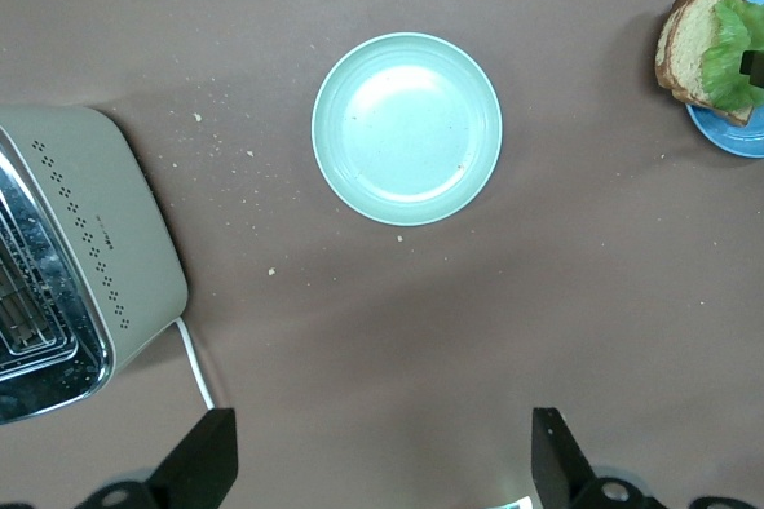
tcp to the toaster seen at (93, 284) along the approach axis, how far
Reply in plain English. To be level with the toaster seen at (93, 284), the gripper must still advance 23.4 cm.
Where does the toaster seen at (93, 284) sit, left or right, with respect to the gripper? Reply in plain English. The side of the gripper that the toaster seen at (93, 284) is on is the left.
